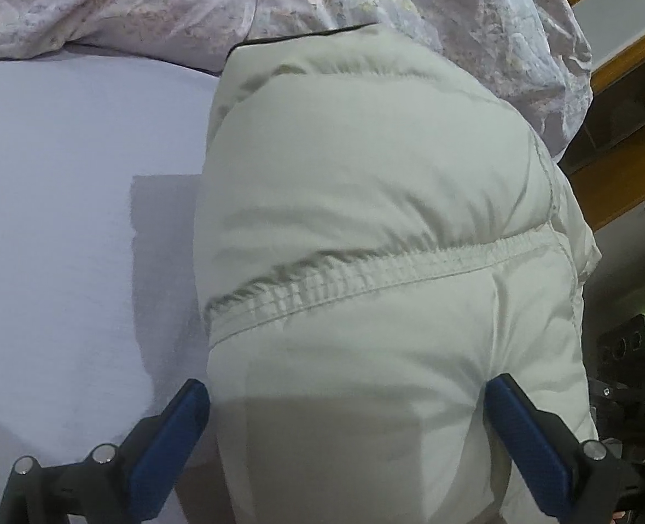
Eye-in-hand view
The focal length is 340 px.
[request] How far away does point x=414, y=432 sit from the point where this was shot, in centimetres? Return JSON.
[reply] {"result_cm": 8.0}
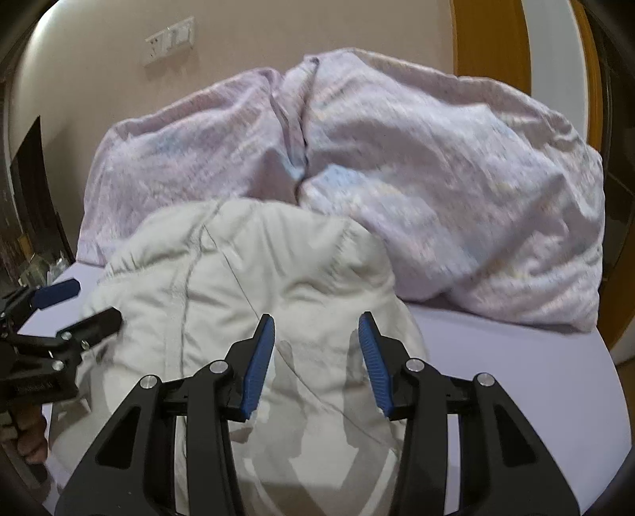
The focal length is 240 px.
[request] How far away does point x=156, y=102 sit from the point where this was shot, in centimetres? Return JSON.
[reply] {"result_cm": 39.8}
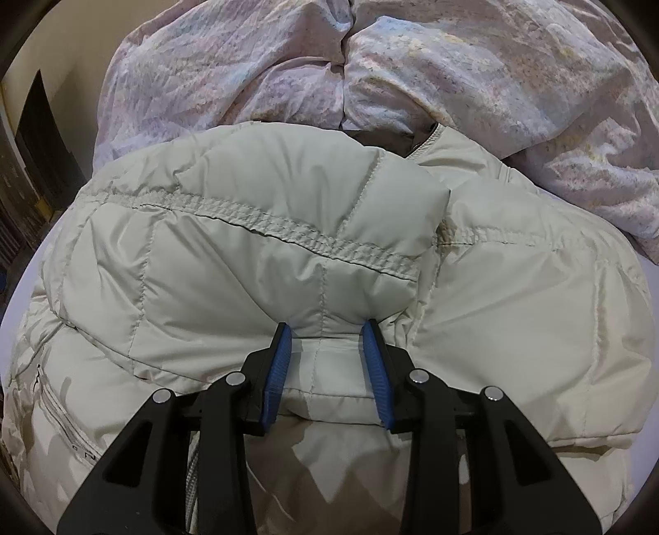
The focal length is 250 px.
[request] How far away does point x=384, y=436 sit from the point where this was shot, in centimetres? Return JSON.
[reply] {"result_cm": 7.9}
